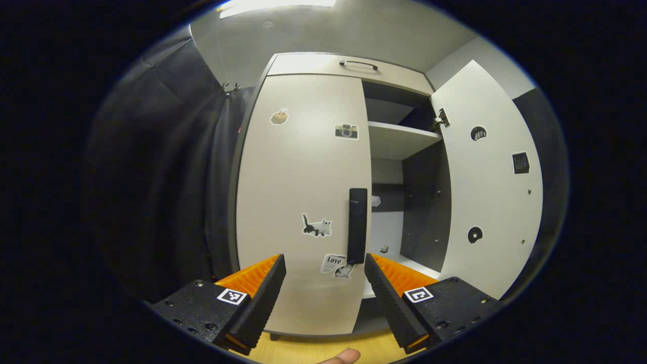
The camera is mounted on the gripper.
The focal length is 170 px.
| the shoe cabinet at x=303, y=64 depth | 0.339 meters |
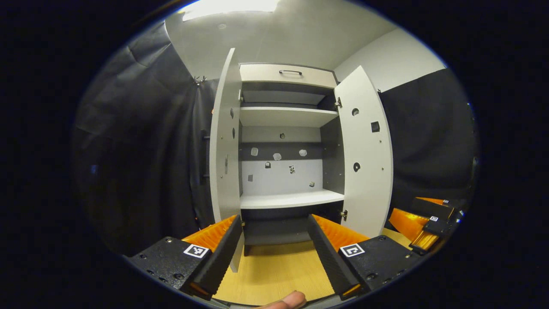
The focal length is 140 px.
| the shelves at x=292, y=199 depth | 0.253 meters |
